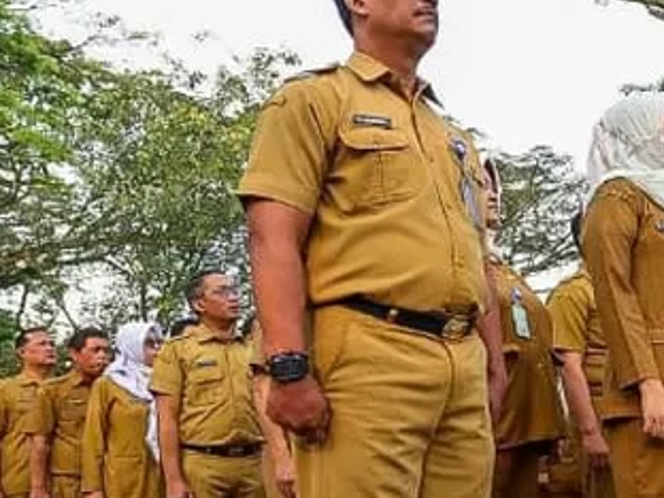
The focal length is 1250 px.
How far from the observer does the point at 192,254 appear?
65.7ft

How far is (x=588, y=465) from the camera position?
535 centimetres

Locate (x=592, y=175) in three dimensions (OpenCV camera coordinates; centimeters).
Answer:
(84, -24, 401)

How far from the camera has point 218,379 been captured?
5.61 m

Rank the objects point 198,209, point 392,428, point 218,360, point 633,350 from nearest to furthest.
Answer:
point 392,428 → point 633,350 → point 218,360 → point 198,209

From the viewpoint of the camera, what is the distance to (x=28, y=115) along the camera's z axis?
15.4 meters

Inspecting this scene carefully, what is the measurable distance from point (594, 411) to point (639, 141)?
1.64 m

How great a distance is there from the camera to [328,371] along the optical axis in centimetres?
277

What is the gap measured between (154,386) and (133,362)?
0.99 m

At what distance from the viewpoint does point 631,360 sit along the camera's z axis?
11.6 feet

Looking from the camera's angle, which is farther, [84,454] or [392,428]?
[84,454]

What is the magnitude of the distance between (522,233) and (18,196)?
1556cm

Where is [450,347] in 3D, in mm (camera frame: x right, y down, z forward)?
(269, 225, 2831)

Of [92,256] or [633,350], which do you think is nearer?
[633,350]

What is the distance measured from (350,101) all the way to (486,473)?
931 millimetres

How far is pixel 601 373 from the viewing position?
5641 millimetres

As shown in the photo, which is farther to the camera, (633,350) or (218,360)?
(218,360)

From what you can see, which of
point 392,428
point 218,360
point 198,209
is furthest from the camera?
point 198,209

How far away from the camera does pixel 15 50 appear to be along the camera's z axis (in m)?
14.4

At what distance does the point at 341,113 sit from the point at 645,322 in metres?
1.27

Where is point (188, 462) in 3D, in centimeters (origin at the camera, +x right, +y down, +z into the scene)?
(-63, 94, 557)

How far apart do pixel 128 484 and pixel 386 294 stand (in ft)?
11.7

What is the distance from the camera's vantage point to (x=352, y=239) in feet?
9.31
